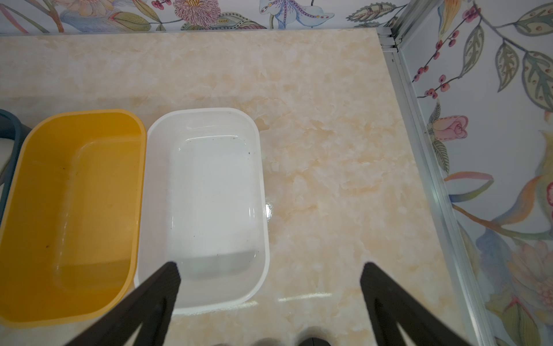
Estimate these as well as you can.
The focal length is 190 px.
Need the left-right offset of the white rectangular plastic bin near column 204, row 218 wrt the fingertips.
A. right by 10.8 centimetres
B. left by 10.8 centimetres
B

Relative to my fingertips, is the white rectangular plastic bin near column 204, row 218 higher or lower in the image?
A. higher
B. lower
A

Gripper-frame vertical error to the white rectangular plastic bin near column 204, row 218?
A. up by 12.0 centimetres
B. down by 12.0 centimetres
B

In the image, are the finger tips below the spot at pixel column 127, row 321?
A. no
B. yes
A

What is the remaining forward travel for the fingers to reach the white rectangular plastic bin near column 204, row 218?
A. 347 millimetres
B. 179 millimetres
B

